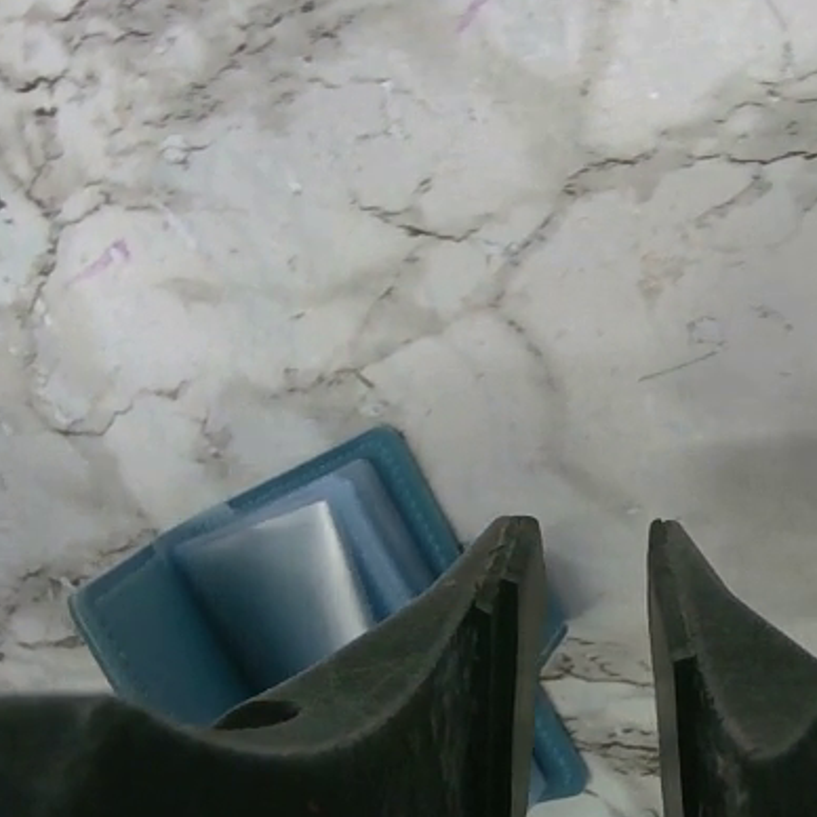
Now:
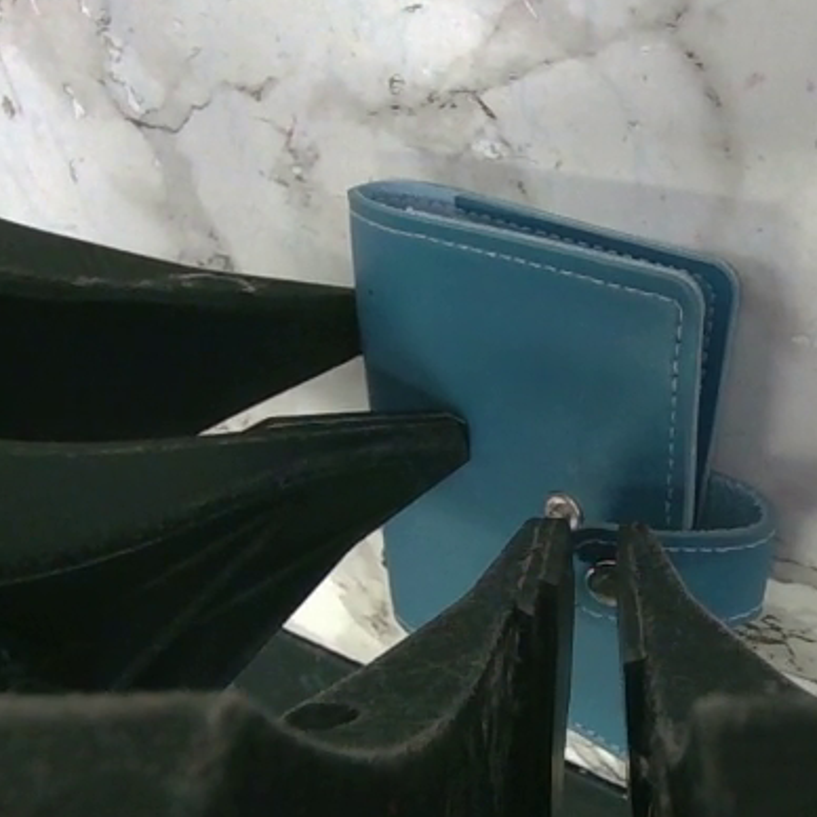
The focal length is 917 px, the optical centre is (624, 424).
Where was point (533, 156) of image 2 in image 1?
[408, 410]
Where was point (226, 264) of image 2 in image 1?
[154, 536]
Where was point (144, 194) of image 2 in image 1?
[72, 491]
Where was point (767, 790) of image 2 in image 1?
on the gripper
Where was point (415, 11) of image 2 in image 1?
[300, 318]
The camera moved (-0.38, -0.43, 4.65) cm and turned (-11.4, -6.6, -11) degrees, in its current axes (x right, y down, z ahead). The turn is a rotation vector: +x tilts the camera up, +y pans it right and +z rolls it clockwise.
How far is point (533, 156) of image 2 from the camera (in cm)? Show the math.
In image 1: (408, 410)
Lens distortion: small
Without the rotation = (408, 410) rotated by (11.4, 6.6, 11) degrees = (537, 196)
Parallax in y = 196 - 156 = 40 px
Pixels from centre = 196 - 424 = -228 px
Depth = (focal length × move down - pixels from centre × move ahead) / parallax = (917 × (-0.43) - (-228) × 4.65) / 40 = (-394.31 - (-1060.2)) / 40 = 665.89 / 40 = 16.6 cm
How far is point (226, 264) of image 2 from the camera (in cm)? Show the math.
In image 1: (154, 536)
Lens distortion: small
Without the rotation = (154, 536) rotated by (11.4, 6.6, 11) degrees = (283, 275)
Parallax in x = 283 - 226 = 57 px
Pixels from centre = 283 - 624 = -341 px
Depth = (focal length × move right - pixels from centre × move ahead) / parallax = (917 × (-0.38) - (-341) × 4.65) / 57 = (-348.46 - (-1585.65)) / 57 = 1237.19 / 57 = 21.7 cm
